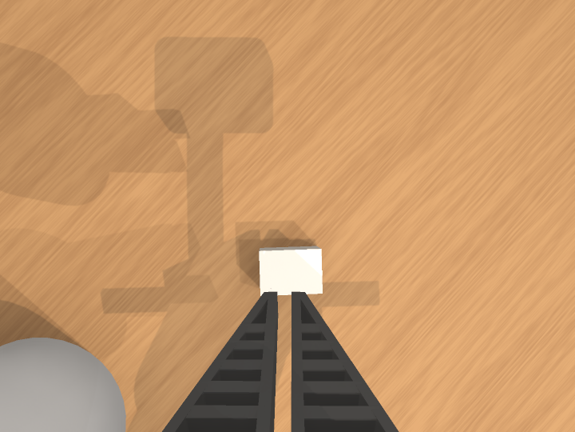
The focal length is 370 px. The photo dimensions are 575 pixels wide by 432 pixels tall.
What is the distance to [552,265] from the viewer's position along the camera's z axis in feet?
0.679

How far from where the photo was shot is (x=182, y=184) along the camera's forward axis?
19.6cm

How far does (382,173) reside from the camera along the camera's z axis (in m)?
0.202

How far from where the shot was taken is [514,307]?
20.6 centimetres

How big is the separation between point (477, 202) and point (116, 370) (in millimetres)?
217

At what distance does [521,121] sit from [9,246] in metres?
0.286

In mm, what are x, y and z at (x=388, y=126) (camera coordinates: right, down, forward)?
(56, -49, 202)

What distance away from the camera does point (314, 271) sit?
0.599 feet

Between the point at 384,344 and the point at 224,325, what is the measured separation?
0.088 metres

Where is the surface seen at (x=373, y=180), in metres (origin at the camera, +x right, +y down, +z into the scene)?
(0.047, -0.020, 0.201)

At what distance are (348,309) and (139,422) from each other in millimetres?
127

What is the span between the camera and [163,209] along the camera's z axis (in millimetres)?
195

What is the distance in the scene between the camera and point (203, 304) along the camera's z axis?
197 millimetres

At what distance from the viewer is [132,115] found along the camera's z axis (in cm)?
19.5
